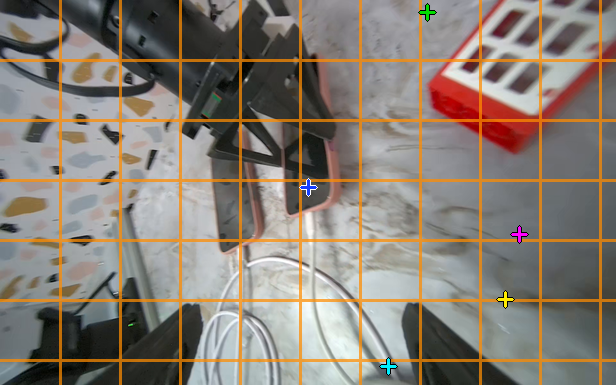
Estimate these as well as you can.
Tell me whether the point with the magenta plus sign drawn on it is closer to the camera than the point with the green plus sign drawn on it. Yes.
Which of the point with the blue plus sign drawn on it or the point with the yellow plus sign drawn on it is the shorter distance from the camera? The point with the yellow plus sign drawn on it.
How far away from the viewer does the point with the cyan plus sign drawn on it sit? Around 15.6cm.
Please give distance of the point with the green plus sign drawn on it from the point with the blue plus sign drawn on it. Around 17.8cm.
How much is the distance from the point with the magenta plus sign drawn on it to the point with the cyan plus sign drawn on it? Around 12.0cm.
